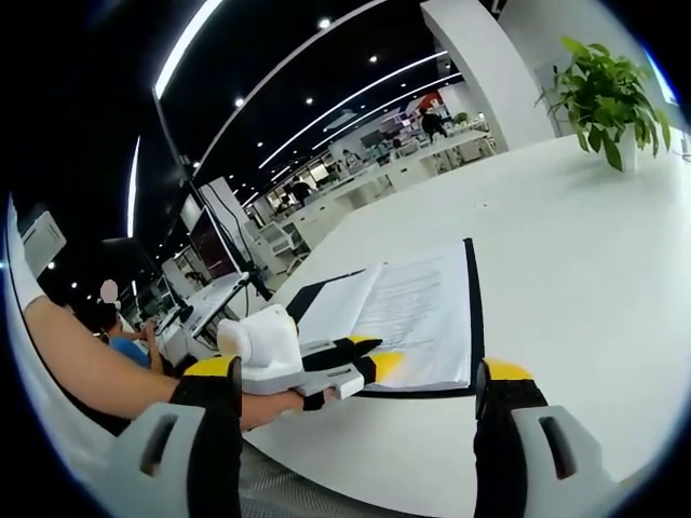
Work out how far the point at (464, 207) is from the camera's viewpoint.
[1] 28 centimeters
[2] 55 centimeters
2
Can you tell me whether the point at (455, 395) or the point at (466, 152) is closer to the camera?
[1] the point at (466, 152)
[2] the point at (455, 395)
2
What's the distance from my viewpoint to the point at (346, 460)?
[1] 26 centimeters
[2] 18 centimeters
2
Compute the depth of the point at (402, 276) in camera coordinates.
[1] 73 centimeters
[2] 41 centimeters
2
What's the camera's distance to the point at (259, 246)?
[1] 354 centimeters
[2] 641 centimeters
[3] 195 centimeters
1
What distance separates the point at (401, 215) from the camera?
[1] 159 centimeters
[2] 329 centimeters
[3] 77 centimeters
3
